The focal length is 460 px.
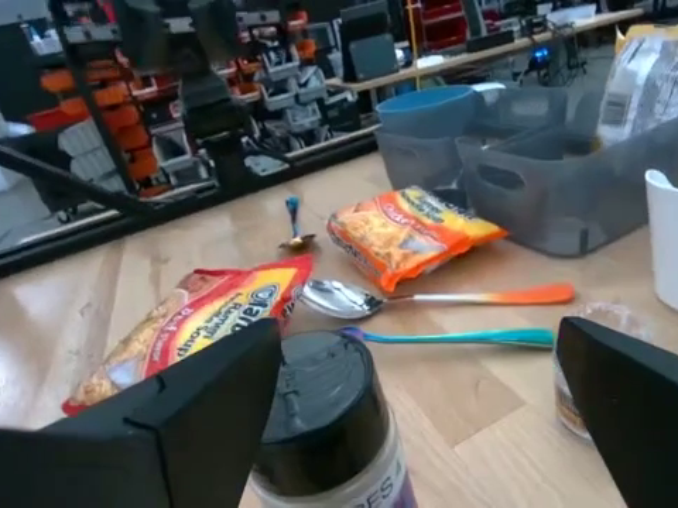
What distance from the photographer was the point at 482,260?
1.210ft

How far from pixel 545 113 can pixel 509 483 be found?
44.1 cm

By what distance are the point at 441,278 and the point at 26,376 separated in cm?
35.2

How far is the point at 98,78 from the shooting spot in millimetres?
2368

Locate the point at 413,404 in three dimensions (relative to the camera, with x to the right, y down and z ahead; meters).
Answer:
(0.042, 0.084, 0.252)

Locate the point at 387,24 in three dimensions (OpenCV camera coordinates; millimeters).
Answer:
(244, -1132, 2230)

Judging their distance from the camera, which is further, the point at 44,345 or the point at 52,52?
the point at 52,52

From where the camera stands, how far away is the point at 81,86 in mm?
2367

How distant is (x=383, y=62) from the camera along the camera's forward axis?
89.71 inches

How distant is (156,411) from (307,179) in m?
0.66

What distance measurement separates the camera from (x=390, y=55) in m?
2.28

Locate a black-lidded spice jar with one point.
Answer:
(326, 411)

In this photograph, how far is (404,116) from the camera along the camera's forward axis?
635mm

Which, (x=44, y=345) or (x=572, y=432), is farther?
(x=44, y=345)

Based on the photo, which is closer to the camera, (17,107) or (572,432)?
(572,432)

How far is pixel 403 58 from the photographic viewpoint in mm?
2376

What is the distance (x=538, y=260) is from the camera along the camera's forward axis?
1.138 ft

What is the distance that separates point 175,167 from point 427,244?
2.23m
